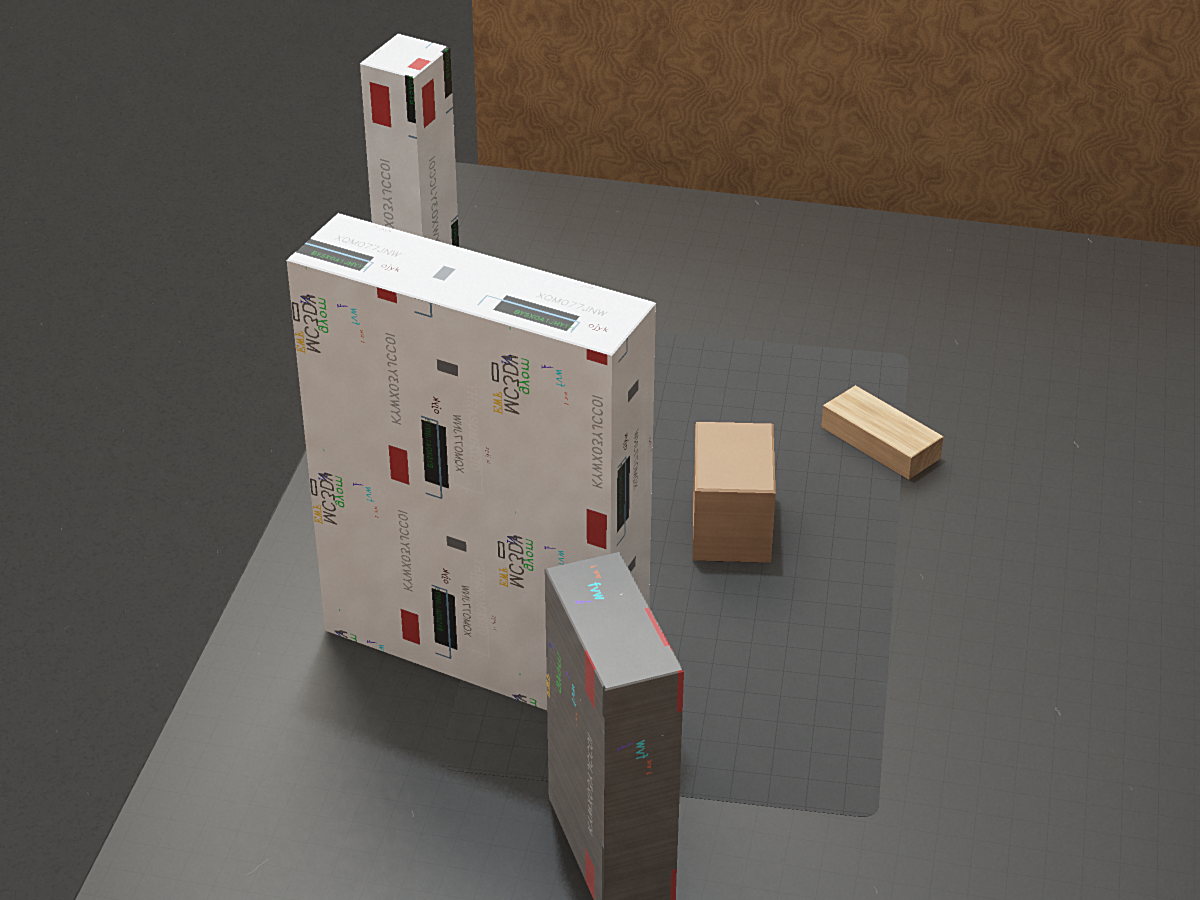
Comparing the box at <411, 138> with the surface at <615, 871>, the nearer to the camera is the surface at <615, 871>.
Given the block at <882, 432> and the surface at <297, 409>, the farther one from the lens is the surface at <297, 409>.
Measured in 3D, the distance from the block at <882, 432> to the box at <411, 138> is 0.4 m.
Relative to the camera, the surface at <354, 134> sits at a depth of 3.0 m.
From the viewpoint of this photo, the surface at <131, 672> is 2.1 m away.
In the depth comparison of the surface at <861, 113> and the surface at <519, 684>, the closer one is the surface at <519, 684>.
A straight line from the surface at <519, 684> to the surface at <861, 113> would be 0.7 m long.
